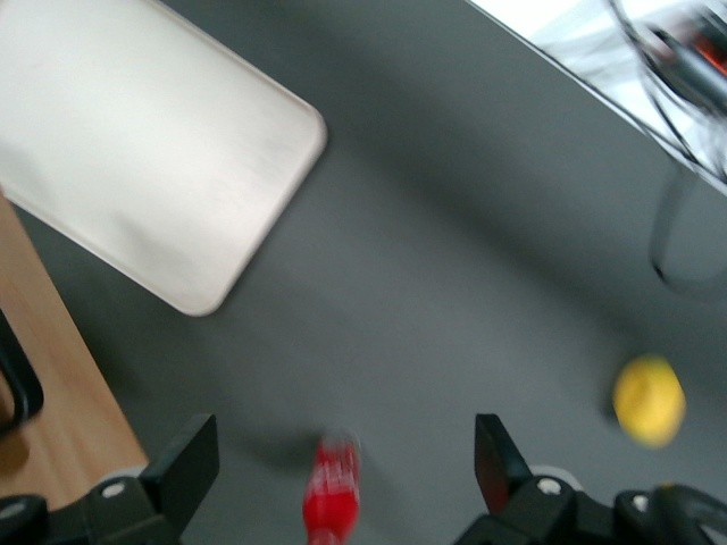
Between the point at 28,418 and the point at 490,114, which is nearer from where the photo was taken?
the point at 28,418

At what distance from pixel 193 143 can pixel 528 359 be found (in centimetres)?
45.3

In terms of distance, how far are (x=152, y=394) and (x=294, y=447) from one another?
178 millimetres

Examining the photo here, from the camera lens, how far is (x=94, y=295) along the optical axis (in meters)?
0.500

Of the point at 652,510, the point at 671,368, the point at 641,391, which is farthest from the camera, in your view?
the point at 671,368

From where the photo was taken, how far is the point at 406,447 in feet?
1.678

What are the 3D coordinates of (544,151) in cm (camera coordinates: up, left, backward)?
(13.6, -19.7, -48.8)

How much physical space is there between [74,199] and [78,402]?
0.308 meters

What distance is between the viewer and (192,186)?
1.613 ft

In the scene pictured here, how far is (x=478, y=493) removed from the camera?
1.689 ft

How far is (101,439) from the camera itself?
276mm

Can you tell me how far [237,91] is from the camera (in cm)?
48.4

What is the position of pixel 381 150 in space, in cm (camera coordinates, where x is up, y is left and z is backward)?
(13.7, -1.4, -48.8)

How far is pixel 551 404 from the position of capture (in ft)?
1.665

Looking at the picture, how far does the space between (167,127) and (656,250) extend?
0.570 m

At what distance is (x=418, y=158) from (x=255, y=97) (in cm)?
19.4

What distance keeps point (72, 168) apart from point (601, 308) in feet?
2.044

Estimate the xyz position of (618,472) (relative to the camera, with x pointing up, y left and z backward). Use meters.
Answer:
(-0.237, -0.296, -0.513)

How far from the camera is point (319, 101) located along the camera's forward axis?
485 mm

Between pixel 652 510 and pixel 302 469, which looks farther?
pixel 302 469

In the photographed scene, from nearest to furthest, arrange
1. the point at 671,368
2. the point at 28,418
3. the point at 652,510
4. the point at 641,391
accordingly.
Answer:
1. the point at 652,510
2. the point at 28,418
3. the point at 641,391
4. the point at 671,368

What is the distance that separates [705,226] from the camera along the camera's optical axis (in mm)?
494

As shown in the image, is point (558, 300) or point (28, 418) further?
point (558, 300)
